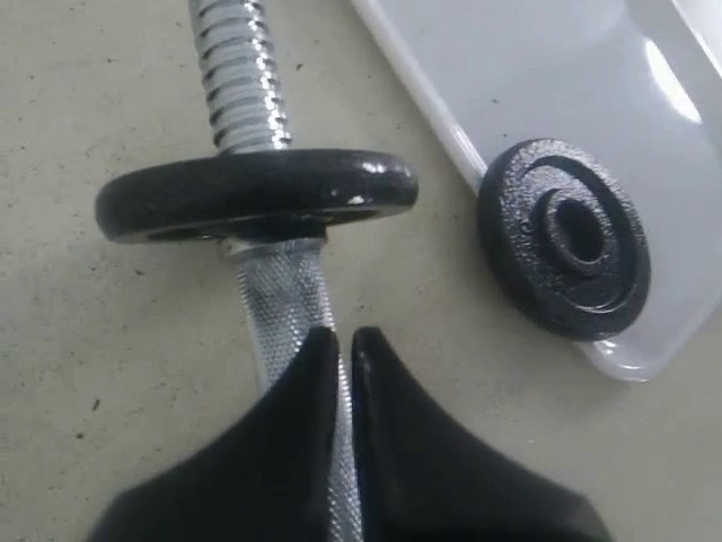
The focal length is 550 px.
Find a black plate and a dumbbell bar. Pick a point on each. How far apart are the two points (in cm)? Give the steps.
Black plate: pixel (564, 237), depth ≈ 24.1 cm
Dumbbell bar: pixel (281, 312), depth ≈ 15.1 cm
Offset across the image ≈ 11.2 cm
Depth offset = 24.1 − 15.1 = 9.0 cm
Straight-line distance = √(offset across the image² + depth offset²) = √(11.2² + 9.0²) = 14.4 cm
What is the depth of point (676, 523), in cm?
24.5
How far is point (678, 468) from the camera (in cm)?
25.3
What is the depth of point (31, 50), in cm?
20.6
